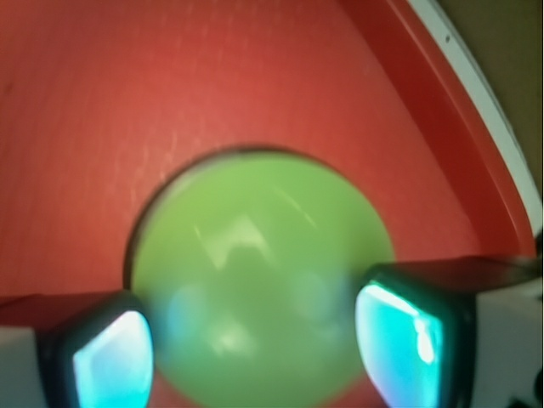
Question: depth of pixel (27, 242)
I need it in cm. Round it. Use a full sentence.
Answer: The z-distance from the camera to pixel (27, 242) is 9 cm.

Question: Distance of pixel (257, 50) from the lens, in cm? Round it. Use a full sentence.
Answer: Measured from the camera, pixel (257, 50) is 11 cm away.

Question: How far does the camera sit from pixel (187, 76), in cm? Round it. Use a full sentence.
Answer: From where the picture was taken, pixel (187, 76) is about 10 cm away.

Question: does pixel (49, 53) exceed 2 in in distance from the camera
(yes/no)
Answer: Yes

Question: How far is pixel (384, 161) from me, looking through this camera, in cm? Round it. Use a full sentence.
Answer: From the viewpoint of this photo, pixel (384, 161) is 11 cm away.

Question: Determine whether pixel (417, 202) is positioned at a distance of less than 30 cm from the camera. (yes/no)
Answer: Yes

